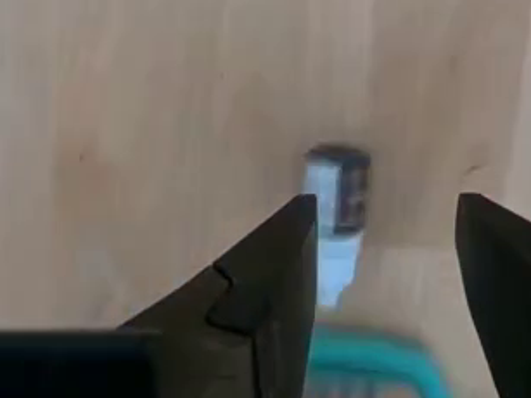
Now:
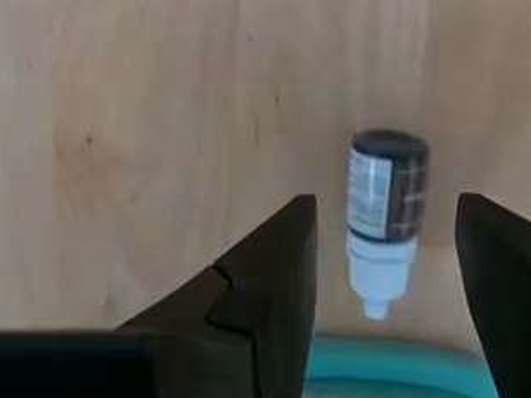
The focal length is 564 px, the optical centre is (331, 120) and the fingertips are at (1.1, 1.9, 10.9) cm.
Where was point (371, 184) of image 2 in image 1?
[320, 188]
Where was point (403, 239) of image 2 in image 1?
[349, 236]
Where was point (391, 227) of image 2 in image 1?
[339, 225]
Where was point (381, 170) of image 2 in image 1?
[329, 176]
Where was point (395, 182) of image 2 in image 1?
[341, 186]
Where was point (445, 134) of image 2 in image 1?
[386, 145]
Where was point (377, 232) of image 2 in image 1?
[327, 230]
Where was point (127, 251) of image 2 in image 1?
[115, 250]
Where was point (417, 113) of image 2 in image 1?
[363, 129]
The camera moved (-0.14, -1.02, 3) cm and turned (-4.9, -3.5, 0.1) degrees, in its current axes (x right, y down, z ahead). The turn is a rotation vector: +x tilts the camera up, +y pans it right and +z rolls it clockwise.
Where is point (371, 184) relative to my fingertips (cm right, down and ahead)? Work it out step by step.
Same point in image 1: (320, 188)
Lens distortion: small
Corrected for the turn = (320, 188) rotated by (4.9, 3.5, -0.1) degrees = (355, 139)
Disparity in y = 139 - 184 = -45 px
Pixels from centre = 139 - 120 = 19 px
Depth = (focal length · move down - pixels from centre · move ahead) / disparity = (564 · (-1.02) - 19 · 3) / (-45) = (-575.28 - 57) / (-45) = -632.28 / (-45) = 14.1 cm
Right of the camera = (x - centre x) · depth / focal length = (371 - 331) · 14.1 / 564 = 1.0 cm
Down from the camera = (y - centre y) · depth / focal length = (184 - 120) · 14.1 / 564 = 1.6 cm
From the fingertips = (right, down, depth) - fingertips = (1.0, 1.6, 14.1) - (1.1, 1.9, 10.9) = (-0.1, -0.3, 3.2) cm
Between the fingers? no
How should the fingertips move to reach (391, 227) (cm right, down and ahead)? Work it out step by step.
Same point in image 1: (339, 225)
Lens distortion: small
Corrected for the turn = (339, 225) rotated by (4.9, 3.5, -0.1) degrees = (373, 176)
Disparity in y = 176 - 227 = -51 px
Pixels from centre = 176 - 120 = 56 px
Depth = (focal length · move down - pixels from centre · move ahead) / disparity = (564 · (-1.02) - 56 · 3) / (-51) = (-575.28 - 168) / (-51) = -743.28 / (-51) = 14.6 cm
Right of the camera = (x - centre x) · depth / focal length = (391 - 331) · 14.6 / 564 = 1.6 cm
Down from the camera = (y - centre y) · depth / focal length = (227 - 120) · 14.6 / 564 = 2.8 cm
From the fingertips = (right, down, depth) - fingertips = (1.6, 2.8, 14.6) - (1.1, 1.9, 10.9) = (0.5, 0.9, 3.7) cm
Between the fingers? no
